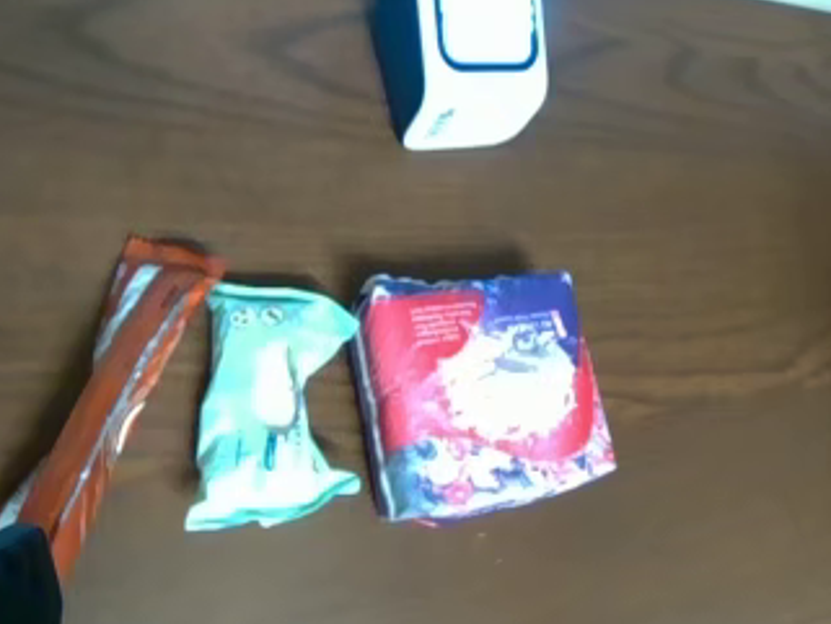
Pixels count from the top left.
Shifting the bar wrapper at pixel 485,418 which way, right or left in the camera view, would widen the horizontal gap between it and the packet at pixel 283,327?
A: left B: right

B

If this photo were mirrored horizontally, would the packet at pixel 283,327 appear to the left or right of the bar wrapper?
A: right B: left

A

